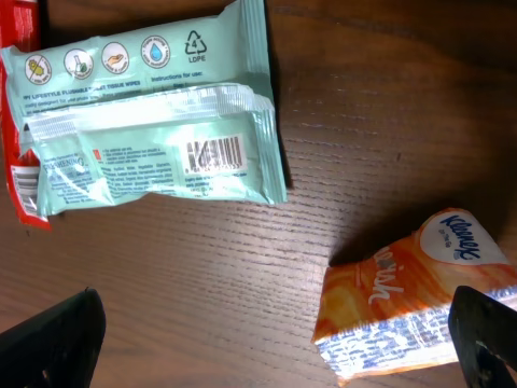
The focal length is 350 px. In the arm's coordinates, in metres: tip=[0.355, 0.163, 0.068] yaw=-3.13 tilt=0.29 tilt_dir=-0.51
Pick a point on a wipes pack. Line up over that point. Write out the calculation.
Wipes pack: pixel (179, 143)
Spot straight below the gripper: (312, 219)
Error right in the image ≈ -0.058 m
Error up in the image ≈ 0.037 m
Image right, in the arm's axes = (cos(yaw), sin(yaw)) = (cos(-3.13), sin(-3.13)) = (-1.000, -0.012)
Image up, in the arm's axes = (-sin(yaw), cos(yaw)) = (0.012, -1.000)
Move = error right × image right + error up × image up = -0.058 × (-1.000, -0.012) + 0.037 × (0.012, -1.000) = (0.058, -0.036) m
Goal = tip + move = (0.355, 0.163) + (0.058, -0.036) = (0.413, 0.127) m
Distance to move = √(0.058² + (-0.036)²) = 0.068 m
Already lined up (within 0.02 m)? 0.068 ≥ 0.02, so no
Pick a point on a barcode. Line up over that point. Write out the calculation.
Barcode: pixel (212, 155)
Spot straight below the gripper: (312, 219)
Error right in the image ≈ -0.043 m
Error up in the image ≈ 0.031 m
Image right, in the arm's axes = (cos(yaw), sin(yaw)) = (cos(-3.13), sin(-3.13)) = (-1.000, -0.012)
Image up, in the arm's axes = (-sin(yaw), cos(yaw)) = (0.012, -1.000)
Move = error right × image right + error up × image up = -0.043 × (-1.000, -0.012) + 0.031 × (0.012, -1.000) = (0.043, -0.030) m
Goal = tip + move = (0.355, 0.163) + (0.043, -0.030) = (0.398, 0.133) m
Distance to move = √(0.043² + (-0.030)²) = 0.052 m
Already lined up (within 0.02 m)? 0.052 ≥ 0.02, so no
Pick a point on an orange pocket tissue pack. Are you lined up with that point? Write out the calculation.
Orange pocket tissue pack: pixel (382, 335)
Spot straight below the gripper: (312, 219)
Error right in the image ≈ 0.033 m
Error up in the image ≈ -0.020 m
Image right, in the arm's axes = (cos(yaw), sin(yaw)) = (cos(-3.13), sin(-3.13)) = (-1.000, -0.012)
Image up, in the arm's axes = (-sin(yaw), cos(yaw)) = (0.012, -1.000)
Move = error right × image right + error up × image up = 0.033 × (-1.000, -0.012) + (-0.020) × (0.012, -1.000) = (-0.033, 0.020) m
Goal = tip + move = (0.355, 0.163) + (-0.033, 0.020) = (0.322, 0.183) m
Distance to move = √((-0.033)² + 0.020²) = 0.039 m
Lined up (within 0.02 m)? 0.039 ≥ 0.02, so no
